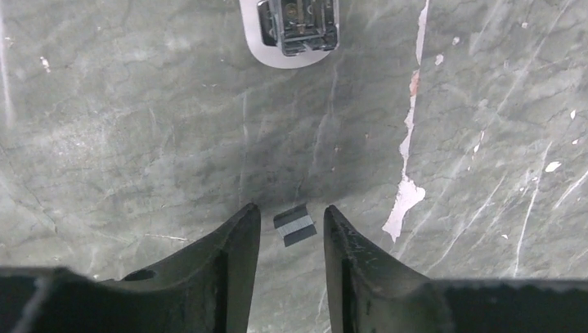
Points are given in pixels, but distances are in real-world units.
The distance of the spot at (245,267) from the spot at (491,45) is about 123mm.
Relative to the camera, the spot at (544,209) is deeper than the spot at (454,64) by 56mm.
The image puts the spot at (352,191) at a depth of 158mm.
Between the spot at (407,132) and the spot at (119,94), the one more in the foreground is the spot at (119,94).
